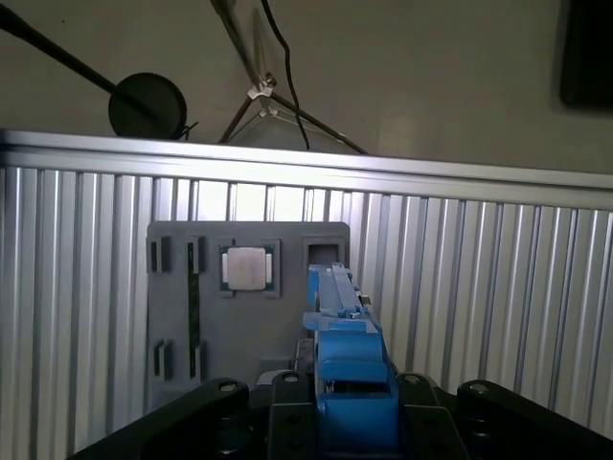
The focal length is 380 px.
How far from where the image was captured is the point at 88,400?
389mm

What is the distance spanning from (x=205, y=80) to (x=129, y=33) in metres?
0.278

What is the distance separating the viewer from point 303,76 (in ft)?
3.875

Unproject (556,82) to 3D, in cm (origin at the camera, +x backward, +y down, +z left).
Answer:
(-120.1, -48.9, -80.0)

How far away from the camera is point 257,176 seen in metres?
0.397

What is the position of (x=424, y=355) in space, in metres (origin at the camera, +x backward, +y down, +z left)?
(-0.403, 0.128, -0.127)

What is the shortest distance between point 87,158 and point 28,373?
9.09 inches

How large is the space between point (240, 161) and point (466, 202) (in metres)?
0.245

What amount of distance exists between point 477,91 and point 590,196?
0.929 metres

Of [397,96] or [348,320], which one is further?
[397,96]

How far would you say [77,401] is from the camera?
39.0cm

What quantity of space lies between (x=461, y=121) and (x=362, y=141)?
1.057 feet

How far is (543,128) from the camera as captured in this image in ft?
3.945

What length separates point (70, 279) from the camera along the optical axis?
39.0 cm

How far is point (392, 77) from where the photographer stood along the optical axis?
119.0cm

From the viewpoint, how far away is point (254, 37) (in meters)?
1.176

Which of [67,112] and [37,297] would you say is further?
[67,112]

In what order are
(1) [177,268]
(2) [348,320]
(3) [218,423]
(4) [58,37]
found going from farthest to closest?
1. (4) [58,37]
2. (1) [177,268]
3. (2) [348,320]
4. (3) [218,423]

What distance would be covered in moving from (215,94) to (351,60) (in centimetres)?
43.8

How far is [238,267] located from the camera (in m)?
0.377

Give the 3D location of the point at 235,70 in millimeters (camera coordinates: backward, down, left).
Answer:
(-1175, -513, 221)

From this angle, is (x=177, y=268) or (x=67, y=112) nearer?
(x=177, y=268)

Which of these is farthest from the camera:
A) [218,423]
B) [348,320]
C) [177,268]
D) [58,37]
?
[58,37]
